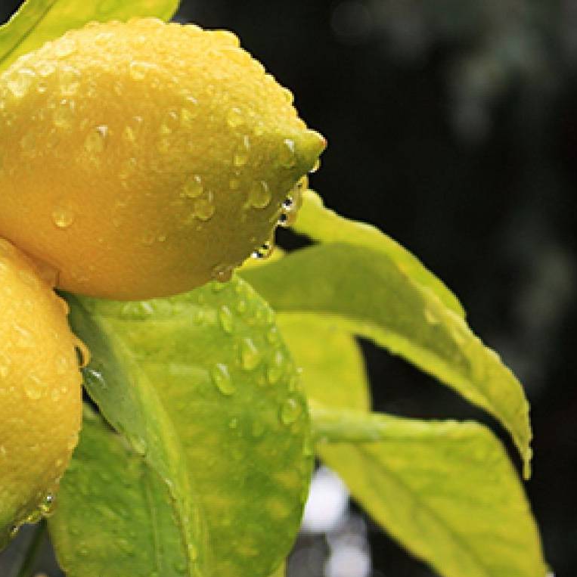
[request] ok so the yellowing leaf near (397, 324) and the ripe yellow lemon near (131, 158), which one is further away from the camera in this shot
Answer in a sentence.
[reply] In terms of distance to the camera, between the yellowing leaf near (397, 324) and the ripe yellow lemon near (131, 158) the larger belongs to the yellowing leaf.
[request] What is the direct line distance between the yellowing leaf near (397, 324) and the ripe yellow lemon near (131, 158)? Answer in a sentence.
[reply] As the crow flies, the yellowing leaf near (397, 324) to the ripe yellow lemon near (131, 158) is 12.5 cm.
[request] In this picture, how far from the camera is point (259, 94)? Answer in a sentence.
[reply] The camera is separated from point (259, 94) by 35.9 cm.
[request] Does the gap between the lens and point (46, 158) exceed 20 cm? True or false?
[reply] True.
[request] Work out how far point (87, 133) is from the camera's viewpoint. Answer in a sentence.
[reply] Point (87, 133) sits 35.5 cm from the camera.
[request] Give me the range from the camera to point (66, 247). Answer in a sentence.
[reply] In this image, the depth of point (66, 247) is roughly 36.6 cm.
